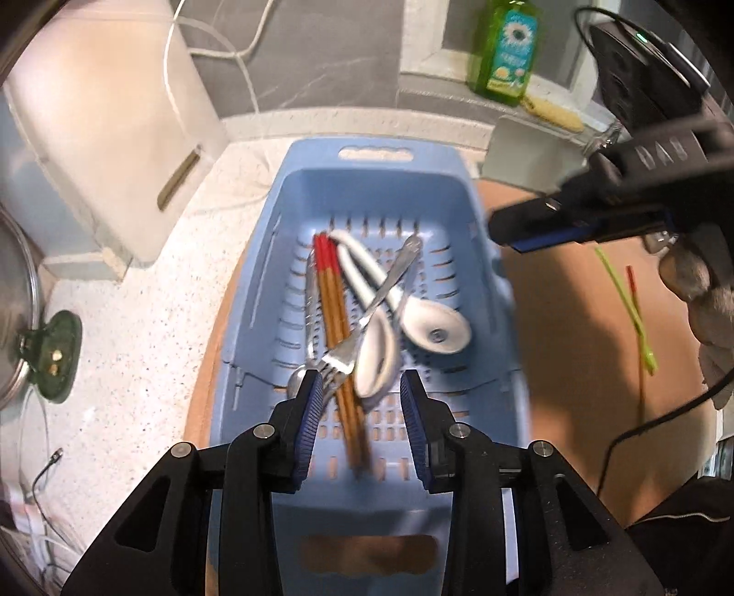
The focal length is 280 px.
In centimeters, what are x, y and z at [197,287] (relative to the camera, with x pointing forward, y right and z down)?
(26.3, -17.5, -1.9)

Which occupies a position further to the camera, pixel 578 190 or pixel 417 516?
pixel 417 516

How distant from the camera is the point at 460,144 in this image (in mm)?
394

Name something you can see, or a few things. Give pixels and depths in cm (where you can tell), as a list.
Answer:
- green dish-soap bottle [504,50]
- blue slotted basket [477,256]: 20.8 cm
- white cutting board [106,133]
- brown board [586,330]: 21.6 cm
- metal fork [380,298]: 23.5 cm
- metal spoon [298,378]

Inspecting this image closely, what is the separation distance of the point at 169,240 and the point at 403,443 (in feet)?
1.16

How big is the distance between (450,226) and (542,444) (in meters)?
0.24

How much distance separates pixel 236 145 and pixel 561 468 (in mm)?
543

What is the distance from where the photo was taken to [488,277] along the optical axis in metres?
0.19

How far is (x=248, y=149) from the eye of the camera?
38.7 cm

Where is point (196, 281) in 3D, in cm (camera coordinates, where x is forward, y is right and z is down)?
(26.6, -18.0, -2.6)

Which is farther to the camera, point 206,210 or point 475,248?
point 206,210

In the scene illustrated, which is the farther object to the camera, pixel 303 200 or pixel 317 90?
pixel 317 90

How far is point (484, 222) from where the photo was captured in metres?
0.20

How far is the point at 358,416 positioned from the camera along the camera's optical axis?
20.3cm

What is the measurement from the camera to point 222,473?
0.213 feet

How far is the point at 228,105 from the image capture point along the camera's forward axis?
34.3cm

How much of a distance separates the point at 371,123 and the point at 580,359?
1.401 ft

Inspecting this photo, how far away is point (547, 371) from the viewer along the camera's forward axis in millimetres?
202
